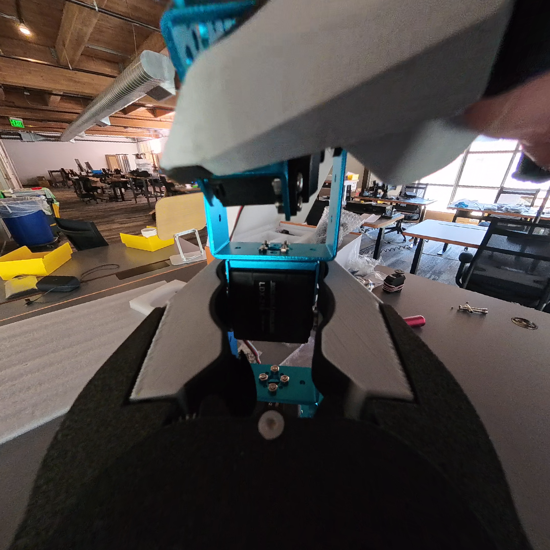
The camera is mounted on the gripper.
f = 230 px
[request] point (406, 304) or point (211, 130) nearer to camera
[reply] Going with point (211, 130).
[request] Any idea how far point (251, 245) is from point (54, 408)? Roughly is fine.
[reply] 35 cm or so.
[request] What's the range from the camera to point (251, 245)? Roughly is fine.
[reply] The depth is 12 cm.
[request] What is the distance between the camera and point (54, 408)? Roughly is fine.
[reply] Depth: 28 cm.
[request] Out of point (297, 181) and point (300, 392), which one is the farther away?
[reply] Looks like point (300, 392).
